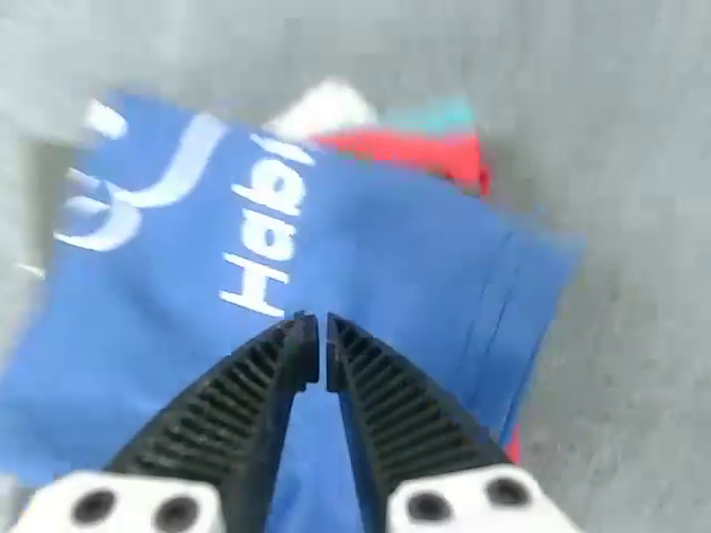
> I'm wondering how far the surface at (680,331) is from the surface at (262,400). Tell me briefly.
I get 0.218 m.
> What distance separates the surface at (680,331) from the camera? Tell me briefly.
The depth is 0.235 m.
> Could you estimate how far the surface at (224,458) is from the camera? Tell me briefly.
That's 0.085 m.
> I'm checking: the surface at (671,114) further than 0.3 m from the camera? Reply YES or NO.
NO.
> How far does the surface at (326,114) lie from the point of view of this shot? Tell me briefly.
It's 0.228 m away.
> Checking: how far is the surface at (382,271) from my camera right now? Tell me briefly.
It's roughly 0.195 m from the lens.
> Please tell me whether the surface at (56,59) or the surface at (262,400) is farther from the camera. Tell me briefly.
Farther: the surface at (56,59)
